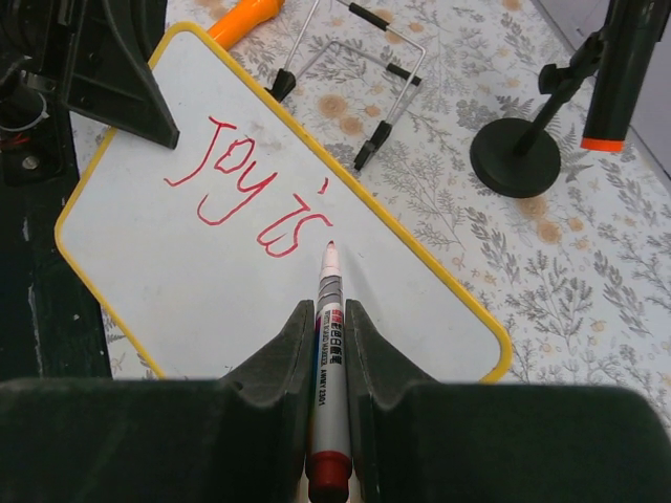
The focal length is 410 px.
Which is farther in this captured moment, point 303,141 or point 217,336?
point 217,336

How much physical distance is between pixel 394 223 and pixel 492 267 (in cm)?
28.9

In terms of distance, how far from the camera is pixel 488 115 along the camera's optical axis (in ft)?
1.83

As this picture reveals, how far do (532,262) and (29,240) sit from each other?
59.3 cm

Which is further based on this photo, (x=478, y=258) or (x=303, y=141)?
(x=478, y=258)

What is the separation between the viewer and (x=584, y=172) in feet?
1.75

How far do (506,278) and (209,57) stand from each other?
1.262ft

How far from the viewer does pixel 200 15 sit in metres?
0.61

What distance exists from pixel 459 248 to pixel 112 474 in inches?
19.19

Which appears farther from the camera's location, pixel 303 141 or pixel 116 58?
pixel 116 58

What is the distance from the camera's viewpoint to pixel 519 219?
505mm

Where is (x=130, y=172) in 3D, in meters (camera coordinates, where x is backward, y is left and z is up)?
(-0.296, 0.149, 0.061)

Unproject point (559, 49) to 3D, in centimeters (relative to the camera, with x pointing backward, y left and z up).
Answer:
(-60.7, -33.3, 30.8)

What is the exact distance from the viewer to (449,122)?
1.815ft

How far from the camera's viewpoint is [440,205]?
20.00 inches

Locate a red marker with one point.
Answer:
(328, 346)

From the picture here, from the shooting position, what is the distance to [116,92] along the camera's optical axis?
0.909ft

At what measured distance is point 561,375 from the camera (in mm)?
440
